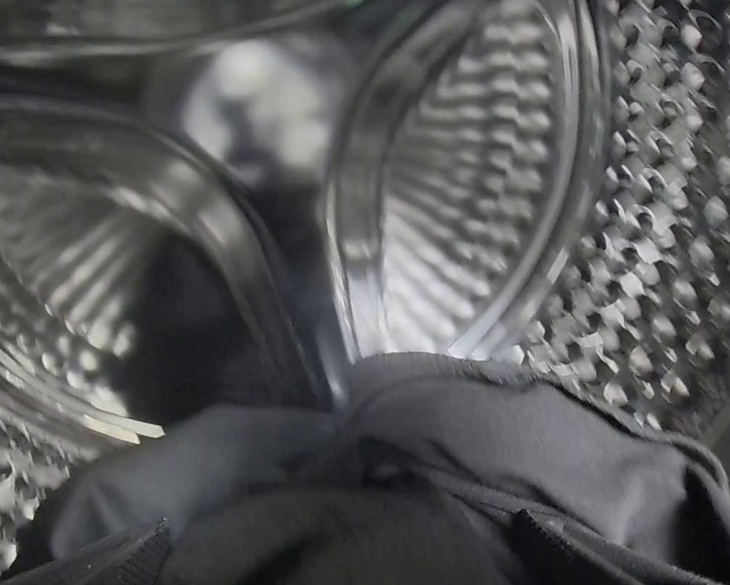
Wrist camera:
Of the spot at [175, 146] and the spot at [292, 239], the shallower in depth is the spot at [175, 146].
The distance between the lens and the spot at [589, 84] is 9 inches.
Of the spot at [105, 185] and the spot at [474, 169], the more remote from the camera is the spot at [474, 169].
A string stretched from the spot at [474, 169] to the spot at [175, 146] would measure 7 inches.
